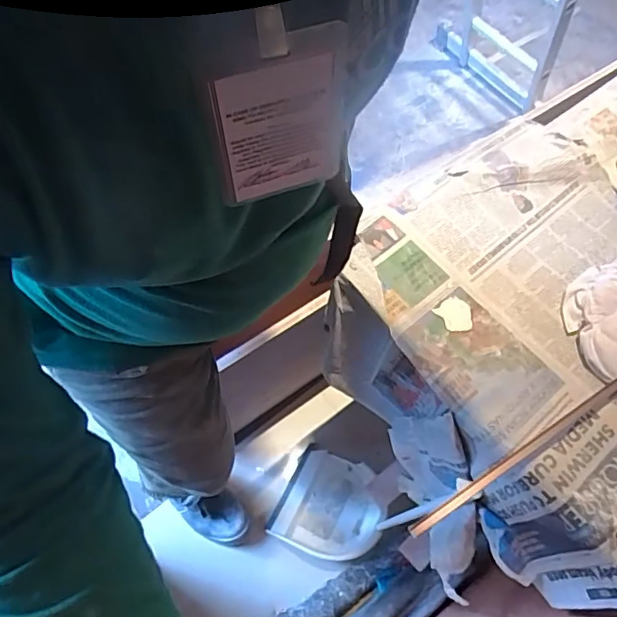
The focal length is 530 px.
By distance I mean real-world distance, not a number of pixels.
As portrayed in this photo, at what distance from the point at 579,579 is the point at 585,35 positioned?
1962mm

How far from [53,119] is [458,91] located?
75.27 inches

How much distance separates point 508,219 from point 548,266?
0.08 metres

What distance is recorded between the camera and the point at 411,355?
24.83 inches

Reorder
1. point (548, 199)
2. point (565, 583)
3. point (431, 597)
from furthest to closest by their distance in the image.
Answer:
point (431, 597) > point (548, 199) > point (565, 583)

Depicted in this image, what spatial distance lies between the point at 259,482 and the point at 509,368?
83.1 cm

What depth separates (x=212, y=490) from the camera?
2.692 ft

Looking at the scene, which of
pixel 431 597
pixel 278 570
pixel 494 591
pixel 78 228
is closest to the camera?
pixel 78 228

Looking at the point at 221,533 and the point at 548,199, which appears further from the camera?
the point at 221,533

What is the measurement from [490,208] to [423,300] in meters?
0.18

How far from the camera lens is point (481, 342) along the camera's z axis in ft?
2.09

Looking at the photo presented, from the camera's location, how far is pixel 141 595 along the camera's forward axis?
335 mm

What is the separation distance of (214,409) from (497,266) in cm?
42.0

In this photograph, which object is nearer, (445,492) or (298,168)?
(298,168)

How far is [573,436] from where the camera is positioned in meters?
0.59

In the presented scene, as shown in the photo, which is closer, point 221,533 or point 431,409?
point 431,409

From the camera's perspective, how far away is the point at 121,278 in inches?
11.49

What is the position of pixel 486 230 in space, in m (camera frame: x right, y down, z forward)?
(0.240, -0.105, 0.710)

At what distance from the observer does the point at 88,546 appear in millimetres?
321

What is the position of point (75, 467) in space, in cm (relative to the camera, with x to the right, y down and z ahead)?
(-14.3, 9.8, 32.5)

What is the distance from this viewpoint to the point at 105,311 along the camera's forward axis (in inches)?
16.62

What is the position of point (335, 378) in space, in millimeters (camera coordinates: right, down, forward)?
(42, 108, 811)

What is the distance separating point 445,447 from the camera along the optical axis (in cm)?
66.9
